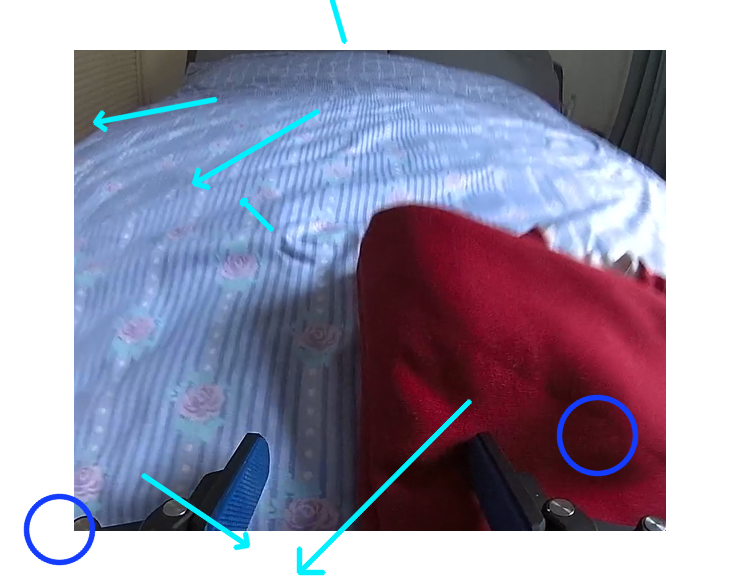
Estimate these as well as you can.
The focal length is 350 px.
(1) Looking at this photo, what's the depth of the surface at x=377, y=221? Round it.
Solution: 0.15 m
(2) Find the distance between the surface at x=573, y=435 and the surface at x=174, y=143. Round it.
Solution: 0.50 m
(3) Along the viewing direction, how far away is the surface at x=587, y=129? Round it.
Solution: 1.79 m
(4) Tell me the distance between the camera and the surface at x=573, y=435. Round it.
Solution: 0.10 m
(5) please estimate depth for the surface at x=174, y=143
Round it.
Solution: 0.38 m
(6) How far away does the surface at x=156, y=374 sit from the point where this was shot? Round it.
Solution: 0.14 m
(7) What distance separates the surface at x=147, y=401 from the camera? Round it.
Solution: 0.13 m
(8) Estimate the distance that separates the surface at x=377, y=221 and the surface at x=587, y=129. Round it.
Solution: 2.41 m
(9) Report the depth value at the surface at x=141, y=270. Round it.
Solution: 0.18 m
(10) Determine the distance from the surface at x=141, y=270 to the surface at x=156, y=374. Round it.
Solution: 0.08 m
